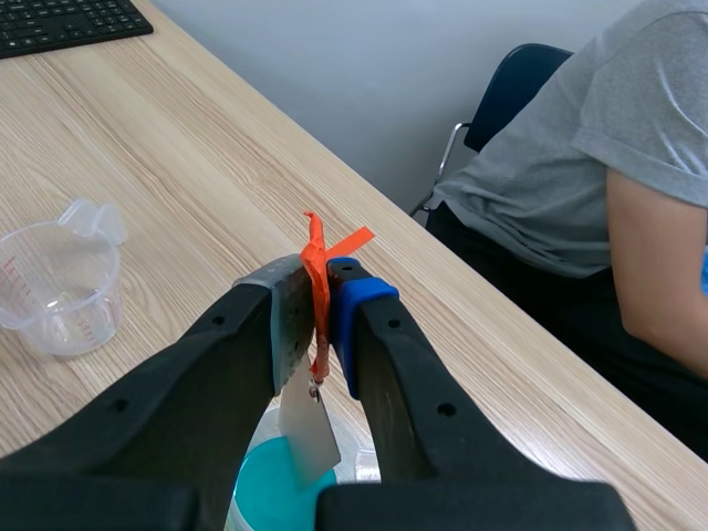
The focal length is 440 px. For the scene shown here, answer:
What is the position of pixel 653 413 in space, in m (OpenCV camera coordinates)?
(0.457, 0.234, 0.668)

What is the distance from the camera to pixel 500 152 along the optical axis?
2.508ft

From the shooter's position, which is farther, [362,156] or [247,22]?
[362,156]

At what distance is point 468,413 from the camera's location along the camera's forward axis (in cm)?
6.6

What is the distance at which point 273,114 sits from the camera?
632 millimetres

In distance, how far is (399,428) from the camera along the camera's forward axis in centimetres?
7.1

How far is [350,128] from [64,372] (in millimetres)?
798

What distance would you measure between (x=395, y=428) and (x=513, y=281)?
0.77 metres

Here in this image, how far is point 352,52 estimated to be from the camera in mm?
866

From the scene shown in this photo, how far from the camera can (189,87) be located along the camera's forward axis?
62.3 cm

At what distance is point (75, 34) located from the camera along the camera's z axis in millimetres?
615

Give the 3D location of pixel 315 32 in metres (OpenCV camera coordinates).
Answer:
(-0.087, -0.447, 0.832)

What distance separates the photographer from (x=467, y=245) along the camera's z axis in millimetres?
797

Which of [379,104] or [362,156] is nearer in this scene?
[379,104]

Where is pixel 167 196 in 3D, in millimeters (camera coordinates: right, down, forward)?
(-224, -78, 500)

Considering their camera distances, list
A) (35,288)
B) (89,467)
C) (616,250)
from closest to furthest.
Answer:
(89,467) → (35,288) → (616,250)

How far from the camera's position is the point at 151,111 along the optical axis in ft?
1.89

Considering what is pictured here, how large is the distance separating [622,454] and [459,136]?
0.68 metres

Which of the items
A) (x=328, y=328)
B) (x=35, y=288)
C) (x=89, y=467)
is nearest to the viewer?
(x=89, y=467)

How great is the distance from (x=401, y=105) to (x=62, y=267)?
2.527 feet

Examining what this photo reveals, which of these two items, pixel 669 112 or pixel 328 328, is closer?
pixel 328 328

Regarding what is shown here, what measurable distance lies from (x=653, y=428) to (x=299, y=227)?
45.7cm

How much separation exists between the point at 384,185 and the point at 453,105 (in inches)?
10.98
